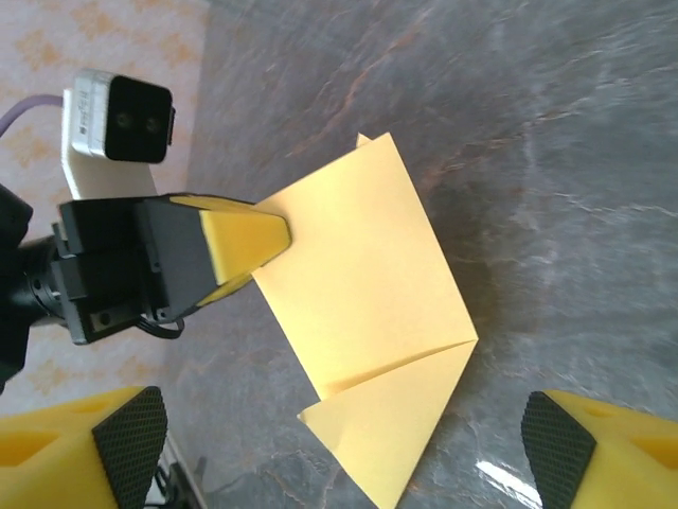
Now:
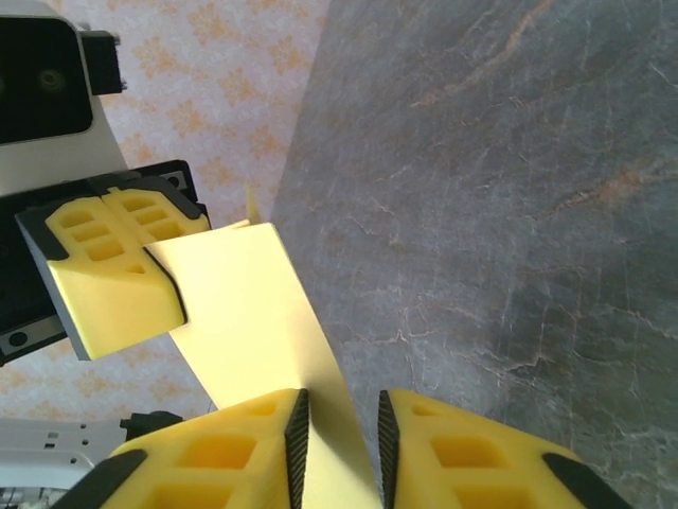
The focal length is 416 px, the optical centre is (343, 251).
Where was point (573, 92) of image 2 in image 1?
[391, 129]
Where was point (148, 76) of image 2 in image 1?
[23, 165]
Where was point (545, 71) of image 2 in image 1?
[372, 117]
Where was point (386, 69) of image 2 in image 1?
[260, 131]
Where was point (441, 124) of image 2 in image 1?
[311, 165]
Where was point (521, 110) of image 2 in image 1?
hidden
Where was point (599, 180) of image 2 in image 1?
[416, 180]
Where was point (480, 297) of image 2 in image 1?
hidden
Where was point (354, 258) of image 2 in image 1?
hidden
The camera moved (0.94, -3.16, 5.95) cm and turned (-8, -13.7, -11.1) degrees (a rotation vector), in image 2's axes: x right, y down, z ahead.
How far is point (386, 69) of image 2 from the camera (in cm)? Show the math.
In image 1: (260, 131)
Lens distortion: small
Corrected for the turn = (260, 131) rotated by (8, 13.7, 11.1) degrees = (390, 62)
Shift in y = 62 - 69 = -7 px, too small to triangulate
Depth ≈ 36.6 cm
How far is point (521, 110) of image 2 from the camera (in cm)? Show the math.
In image 1: hidden, so can't triangulate
Depth ≈ 20.4 cm
